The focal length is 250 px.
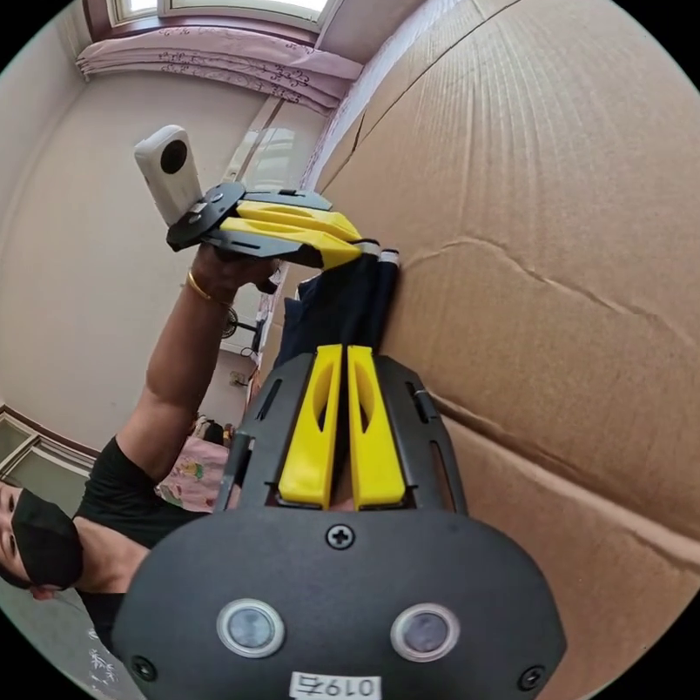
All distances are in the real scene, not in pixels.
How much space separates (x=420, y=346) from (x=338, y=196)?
25.52 inches

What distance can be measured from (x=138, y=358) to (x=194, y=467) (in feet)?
3.95

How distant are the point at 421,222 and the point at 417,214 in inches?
0.78

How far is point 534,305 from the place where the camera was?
11.8 cm

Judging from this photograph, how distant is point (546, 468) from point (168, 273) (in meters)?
2.55

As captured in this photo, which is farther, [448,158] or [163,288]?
[163,288]

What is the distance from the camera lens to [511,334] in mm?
129

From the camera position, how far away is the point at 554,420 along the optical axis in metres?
0.10

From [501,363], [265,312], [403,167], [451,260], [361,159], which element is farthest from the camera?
[265,312]

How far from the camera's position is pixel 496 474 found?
0.375 feet

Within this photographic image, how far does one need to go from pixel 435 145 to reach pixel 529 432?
332 mm

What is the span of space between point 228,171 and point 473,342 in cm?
261.3

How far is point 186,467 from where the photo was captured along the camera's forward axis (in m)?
1.38

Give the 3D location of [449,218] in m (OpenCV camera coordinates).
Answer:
(0.093, -0.121, 0.199)

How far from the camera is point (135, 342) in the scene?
5.722 ft

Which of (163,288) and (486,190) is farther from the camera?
(163,288)

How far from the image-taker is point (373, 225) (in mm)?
362

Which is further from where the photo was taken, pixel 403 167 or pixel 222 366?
pixel 222 366

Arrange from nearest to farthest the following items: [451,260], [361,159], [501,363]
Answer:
[501,363]
[451,260]
[361,159]

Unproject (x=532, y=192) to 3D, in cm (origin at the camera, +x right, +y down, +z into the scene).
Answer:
(12.7, -10.8, 12.2)

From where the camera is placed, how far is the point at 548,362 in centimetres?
10.5

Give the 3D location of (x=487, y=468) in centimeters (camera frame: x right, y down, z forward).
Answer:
(8.1, 6.9, 12.1)

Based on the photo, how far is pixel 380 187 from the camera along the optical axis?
0.38 m
